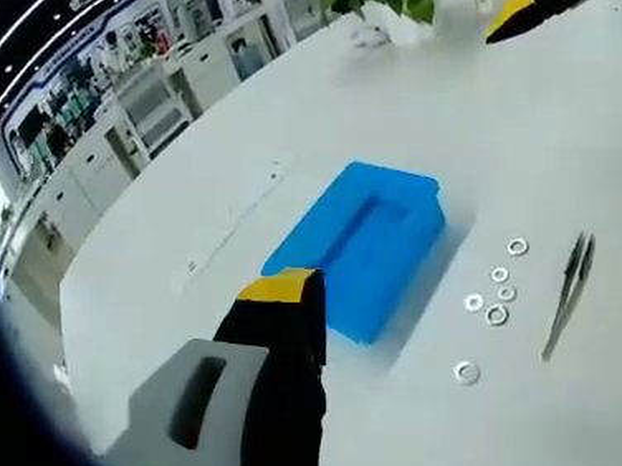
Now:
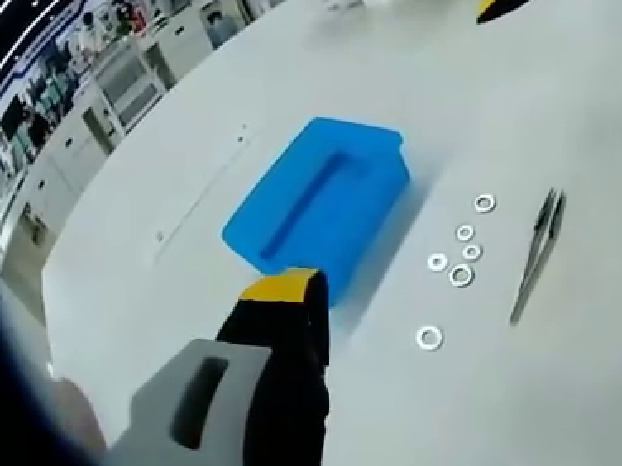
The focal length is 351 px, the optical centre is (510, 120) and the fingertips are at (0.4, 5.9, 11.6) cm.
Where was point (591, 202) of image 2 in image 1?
[617, 243]
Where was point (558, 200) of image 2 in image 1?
[587, 244]
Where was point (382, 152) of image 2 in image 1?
[419, 198]
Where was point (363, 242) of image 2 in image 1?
[400, 283]
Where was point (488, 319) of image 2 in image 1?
[522, 356]
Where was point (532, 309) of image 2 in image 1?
[563, 346]
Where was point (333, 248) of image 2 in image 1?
[370, 288]
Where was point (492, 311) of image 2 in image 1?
[525, 348]
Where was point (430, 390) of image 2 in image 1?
[467, 421]
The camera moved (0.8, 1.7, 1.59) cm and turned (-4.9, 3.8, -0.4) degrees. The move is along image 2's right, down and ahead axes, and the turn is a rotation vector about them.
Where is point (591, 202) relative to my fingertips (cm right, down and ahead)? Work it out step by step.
Match in image 1: (617, 243)
Lens distortion: too large to triangulate
Depth by eye ≈ 28.6 cm
Right of the camera ≈ 6.9 cm
Down from the camera ≈ 7.0 cm
From the fingertips = (right, down, depth) - fingertips = (6.9, 7.0, 28.6) - (0.4, 5.9, 11.6) = (6.5, 1.1, 17.0) cm
Between the fingers? no
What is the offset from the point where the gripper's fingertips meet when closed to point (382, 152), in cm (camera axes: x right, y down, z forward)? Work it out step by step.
Match in image 1: (419, 198)
Lens distortion: too large to triangulate
Depth by eye ≈ 32.0 cm
Right of the camera ≈ -12.2 cm
Down from the camera ≈ 3.1 cm
From the fingertips = (right, down, depth) - fingertips = (-12.2, 3.1, 32.0) - (0.4, 5.9, 11.6) = (-12.6, -2.8, 20.4) cm
Between the fingers? no
